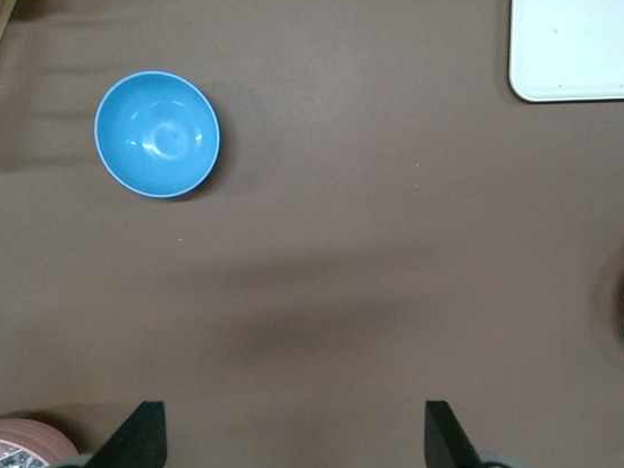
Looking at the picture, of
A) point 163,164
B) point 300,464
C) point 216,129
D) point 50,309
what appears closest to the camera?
point 216,129

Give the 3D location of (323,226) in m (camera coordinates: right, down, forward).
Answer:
(0.015, -0.010, 0.557)

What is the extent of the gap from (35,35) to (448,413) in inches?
23.59

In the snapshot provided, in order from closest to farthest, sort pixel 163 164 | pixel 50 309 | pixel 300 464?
pixel 163 164
pixel 50 309
pixel 300 464

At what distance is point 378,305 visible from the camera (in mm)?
575

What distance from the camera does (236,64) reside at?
52.5 cm

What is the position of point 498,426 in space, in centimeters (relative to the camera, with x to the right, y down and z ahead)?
(26.5, 27.4, 60.6)

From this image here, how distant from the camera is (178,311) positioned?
57.2 cm

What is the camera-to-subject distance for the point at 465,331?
582mm

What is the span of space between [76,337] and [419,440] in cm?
48.6

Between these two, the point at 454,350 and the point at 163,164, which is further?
the point at 454,350

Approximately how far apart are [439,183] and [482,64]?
0.495 feet

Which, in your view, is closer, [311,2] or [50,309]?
[311,2]

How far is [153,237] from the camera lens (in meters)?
0.556

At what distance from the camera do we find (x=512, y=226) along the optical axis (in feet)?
1.838

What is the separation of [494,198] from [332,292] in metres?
0.239

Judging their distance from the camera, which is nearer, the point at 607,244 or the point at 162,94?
the point at 162,94

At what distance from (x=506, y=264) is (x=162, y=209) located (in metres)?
0.447

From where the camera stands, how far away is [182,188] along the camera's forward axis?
51.7 cm

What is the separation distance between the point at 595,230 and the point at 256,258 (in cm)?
44.3

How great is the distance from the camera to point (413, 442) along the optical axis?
1.994ft

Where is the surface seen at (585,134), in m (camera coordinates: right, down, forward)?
(0.345, -0.126, 0.543)

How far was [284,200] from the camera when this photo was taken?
55.1 cm
